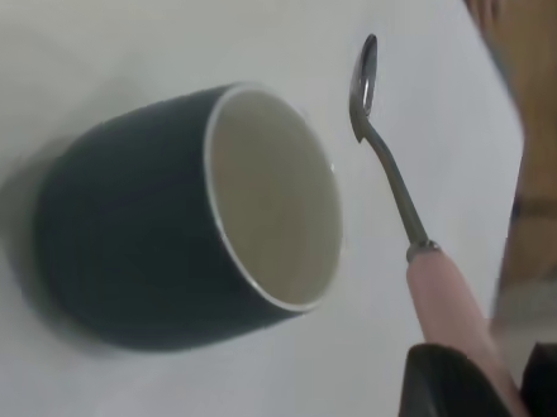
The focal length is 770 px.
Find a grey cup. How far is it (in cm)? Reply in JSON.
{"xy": [146, 225], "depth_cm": 25.5}
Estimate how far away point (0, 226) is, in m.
0.292
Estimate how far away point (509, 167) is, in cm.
76.0
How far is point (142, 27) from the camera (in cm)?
38.5
